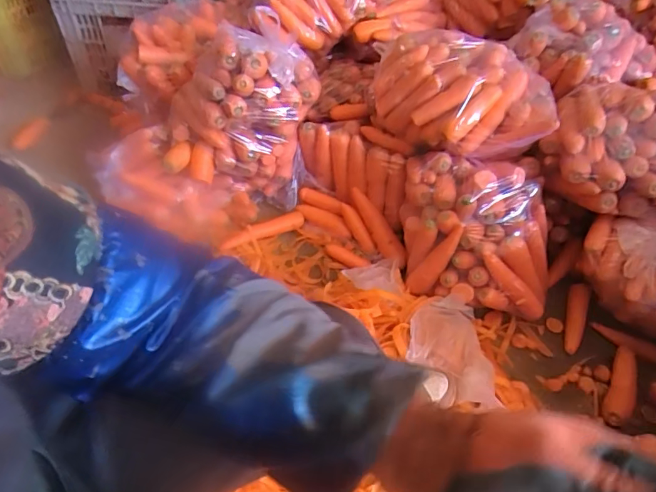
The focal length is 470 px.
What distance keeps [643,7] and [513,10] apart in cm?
30.4

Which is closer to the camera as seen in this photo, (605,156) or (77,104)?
(605,156)

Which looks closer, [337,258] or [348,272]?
[348,272]

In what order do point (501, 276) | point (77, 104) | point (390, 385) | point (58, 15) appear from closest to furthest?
point (390, 385)
point (501, 276)
point (58, 15)
point (77, 104)

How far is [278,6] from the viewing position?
126.4cm

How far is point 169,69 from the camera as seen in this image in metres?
1.123

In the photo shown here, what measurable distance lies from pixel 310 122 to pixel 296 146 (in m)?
0.086

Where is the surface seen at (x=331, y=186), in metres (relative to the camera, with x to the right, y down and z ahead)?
(0.009, -0.160, 1.264)

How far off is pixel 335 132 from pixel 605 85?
629 mm

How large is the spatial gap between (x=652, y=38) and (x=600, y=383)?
2.787 feet

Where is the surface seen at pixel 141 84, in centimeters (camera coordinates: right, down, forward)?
(-46.8, -40.7, 117.8)

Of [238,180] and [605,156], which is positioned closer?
[605,156]

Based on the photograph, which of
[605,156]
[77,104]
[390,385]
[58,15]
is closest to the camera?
[390,385]

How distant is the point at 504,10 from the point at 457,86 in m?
0.469

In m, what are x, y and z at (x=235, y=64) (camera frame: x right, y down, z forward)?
(-0.209, -0.411, 1.061)

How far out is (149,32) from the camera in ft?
3.955

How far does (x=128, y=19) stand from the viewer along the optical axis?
4.333 feet

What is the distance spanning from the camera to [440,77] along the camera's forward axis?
3.441ft

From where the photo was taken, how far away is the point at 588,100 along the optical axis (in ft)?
3.417

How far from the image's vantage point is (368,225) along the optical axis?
121.4 cm

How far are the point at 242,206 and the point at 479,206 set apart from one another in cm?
59.6

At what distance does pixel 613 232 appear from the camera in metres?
0.972

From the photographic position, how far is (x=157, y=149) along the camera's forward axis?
1124mm
